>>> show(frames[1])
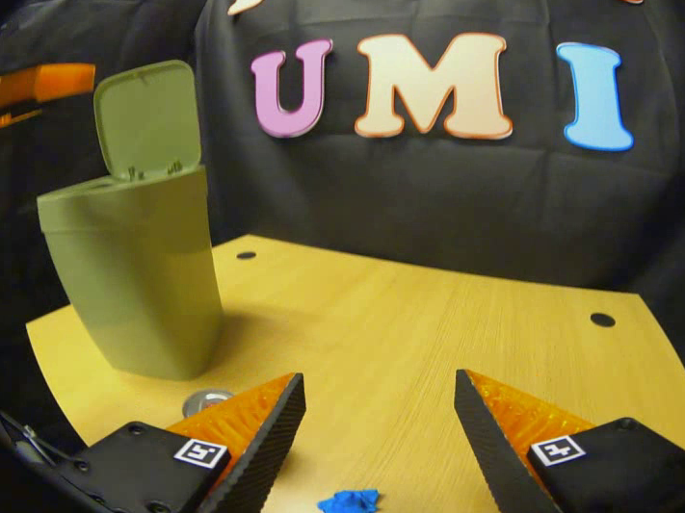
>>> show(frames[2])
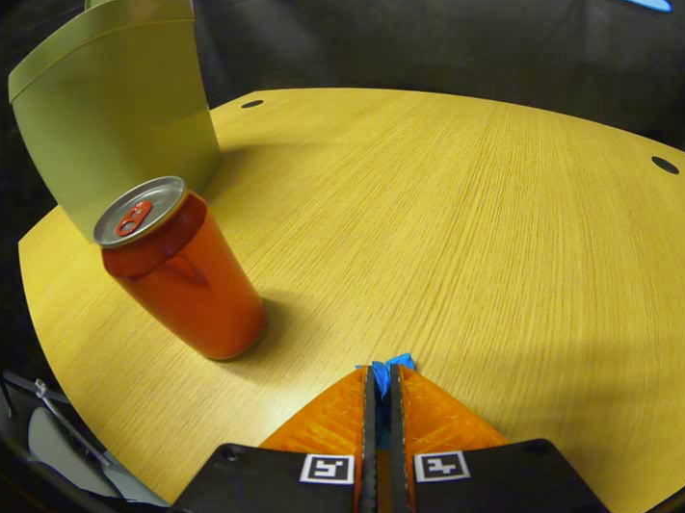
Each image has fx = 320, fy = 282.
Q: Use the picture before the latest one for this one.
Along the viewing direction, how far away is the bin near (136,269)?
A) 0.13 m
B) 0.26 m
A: B
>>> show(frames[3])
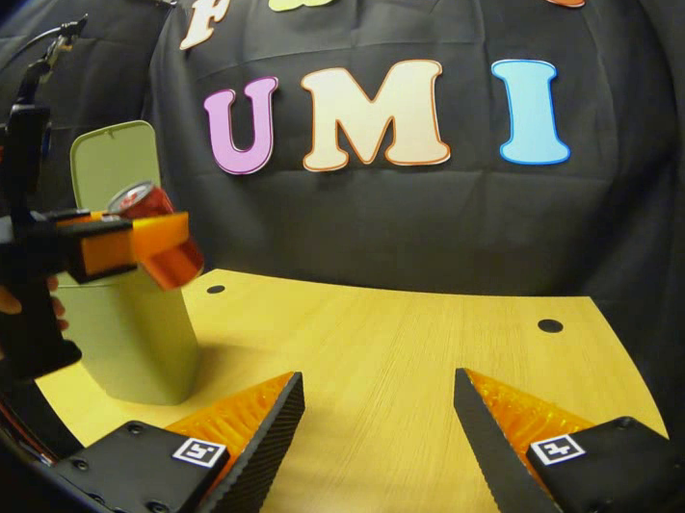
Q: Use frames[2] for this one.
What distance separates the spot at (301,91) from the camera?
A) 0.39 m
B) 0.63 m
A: B
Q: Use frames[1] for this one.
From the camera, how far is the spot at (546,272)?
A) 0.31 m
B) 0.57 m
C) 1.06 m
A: B
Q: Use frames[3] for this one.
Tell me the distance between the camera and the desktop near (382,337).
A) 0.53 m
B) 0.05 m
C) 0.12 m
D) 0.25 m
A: A
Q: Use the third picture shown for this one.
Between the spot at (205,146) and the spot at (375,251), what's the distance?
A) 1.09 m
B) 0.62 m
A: B
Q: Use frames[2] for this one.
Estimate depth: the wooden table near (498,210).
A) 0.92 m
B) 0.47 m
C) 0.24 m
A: C
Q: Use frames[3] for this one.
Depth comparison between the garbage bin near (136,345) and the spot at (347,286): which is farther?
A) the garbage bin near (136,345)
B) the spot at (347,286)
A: B
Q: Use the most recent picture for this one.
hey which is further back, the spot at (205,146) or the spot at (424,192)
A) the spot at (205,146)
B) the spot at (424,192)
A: A
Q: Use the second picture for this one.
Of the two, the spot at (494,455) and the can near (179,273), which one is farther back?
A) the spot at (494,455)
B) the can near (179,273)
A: B
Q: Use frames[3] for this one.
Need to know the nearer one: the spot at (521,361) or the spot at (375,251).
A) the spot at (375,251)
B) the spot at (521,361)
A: B
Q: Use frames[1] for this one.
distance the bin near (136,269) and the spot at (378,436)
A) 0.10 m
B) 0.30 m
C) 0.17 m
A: B
